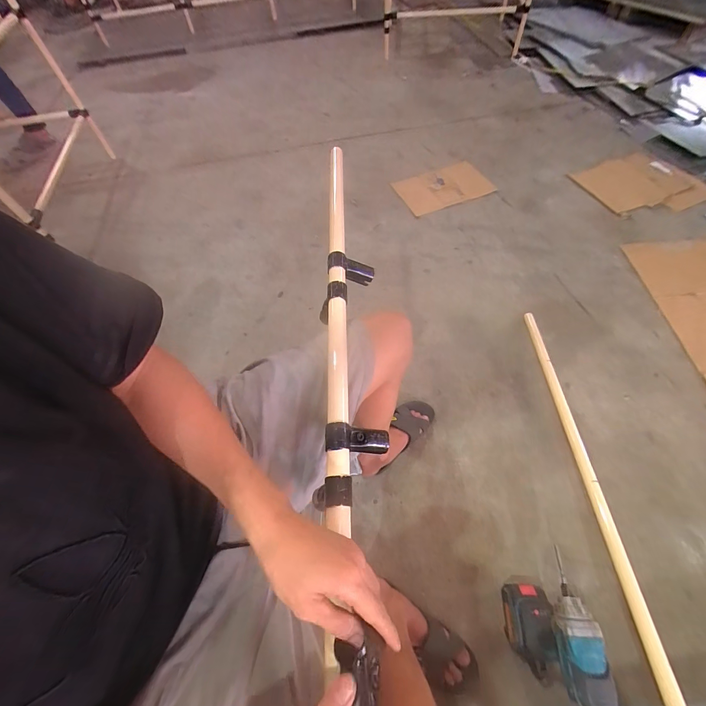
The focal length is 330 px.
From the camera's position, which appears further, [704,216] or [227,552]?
[704,216]

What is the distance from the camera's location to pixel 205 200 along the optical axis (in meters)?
1.49

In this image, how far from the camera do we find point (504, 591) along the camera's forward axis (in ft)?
2.36

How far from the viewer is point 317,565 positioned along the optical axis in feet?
0.92

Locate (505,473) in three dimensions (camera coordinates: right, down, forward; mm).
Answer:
(398, 315, 869)

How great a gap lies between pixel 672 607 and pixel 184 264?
1.73 m

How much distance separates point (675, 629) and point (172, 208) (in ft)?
6.48

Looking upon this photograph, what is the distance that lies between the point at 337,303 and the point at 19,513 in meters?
0.40

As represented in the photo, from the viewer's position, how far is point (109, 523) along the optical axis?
257 millimetres

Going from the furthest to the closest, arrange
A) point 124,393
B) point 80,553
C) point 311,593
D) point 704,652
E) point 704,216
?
point 704,216, point 704,652, point 124,393, point 311,593, point 80,553

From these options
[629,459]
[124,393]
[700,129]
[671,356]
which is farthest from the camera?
[700,129]

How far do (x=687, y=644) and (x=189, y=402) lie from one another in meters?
1.06

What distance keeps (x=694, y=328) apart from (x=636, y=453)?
0.64 m

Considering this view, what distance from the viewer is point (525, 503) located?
835 millimetres

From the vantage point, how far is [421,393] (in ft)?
3.20

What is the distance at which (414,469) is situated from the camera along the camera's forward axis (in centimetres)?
86.8

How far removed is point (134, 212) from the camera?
1.43 meters

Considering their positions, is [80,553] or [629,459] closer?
[80,553]

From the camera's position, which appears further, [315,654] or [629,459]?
[629,459]

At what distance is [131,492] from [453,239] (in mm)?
1284

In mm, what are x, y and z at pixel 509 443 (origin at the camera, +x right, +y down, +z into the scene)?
(427, 247, 906)

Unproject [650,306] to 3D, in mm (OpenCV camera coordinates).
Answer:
(1107, -172, 1237)

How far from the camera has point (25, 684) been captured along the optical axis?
20.7 centimetres
